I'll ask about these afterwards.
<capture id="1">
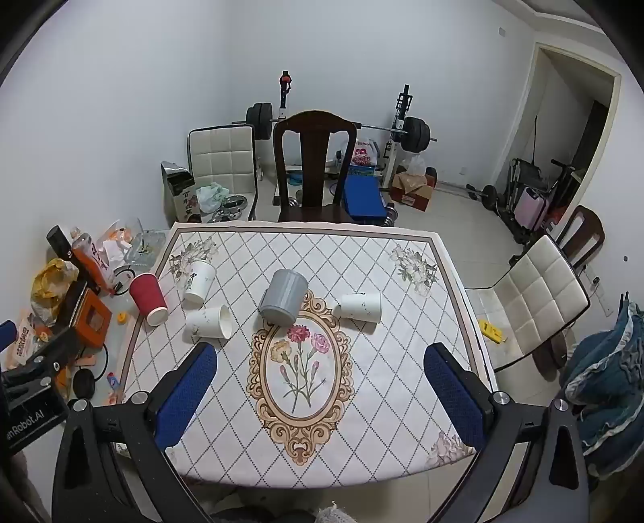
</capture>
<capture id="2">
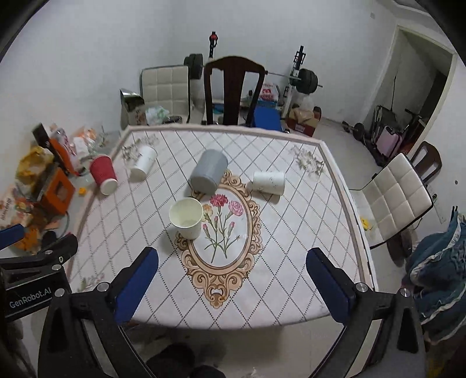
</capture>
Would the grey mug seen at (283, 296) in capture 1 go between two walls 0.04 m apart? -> no
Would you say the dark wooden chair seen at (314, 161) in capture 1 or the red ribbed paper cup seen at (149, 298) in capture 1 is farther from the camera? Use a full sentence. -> Of the two, the dark wooden chair seen at (314, 161) in capture 1 and the red ribbed paper cup seen at (149, 298) in capture 1, the farther is the dark wooden chair.
